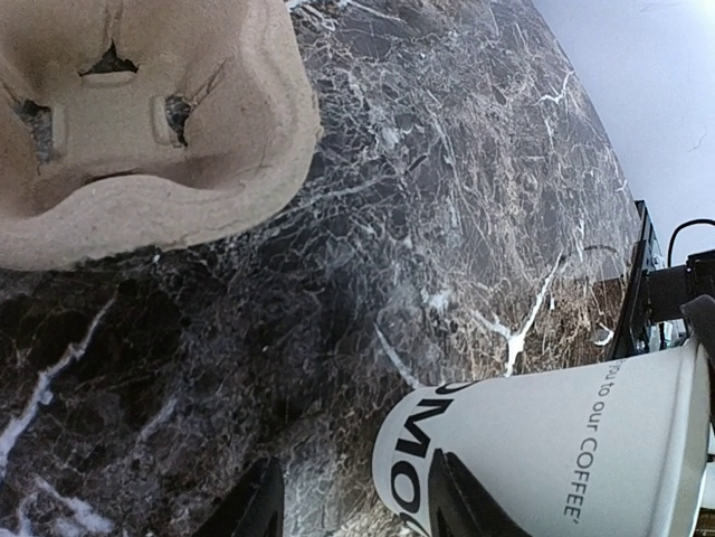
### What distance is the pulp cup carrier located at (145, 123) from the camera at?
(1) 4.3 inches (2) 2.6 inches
1

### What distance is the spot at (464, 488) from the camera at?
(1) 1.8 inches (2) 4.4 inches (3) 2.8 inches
3

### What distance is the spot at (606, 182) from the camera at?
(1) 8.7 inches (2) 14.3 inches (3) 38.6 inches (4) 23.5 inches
2

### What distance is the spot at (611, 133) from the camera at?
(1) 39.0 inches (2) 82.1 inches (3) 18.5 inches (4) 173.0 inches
3

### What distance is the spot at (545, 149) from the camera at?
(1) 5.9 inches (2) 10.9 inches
2

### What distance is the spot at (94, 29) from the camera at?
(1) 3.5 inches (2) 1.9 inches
1

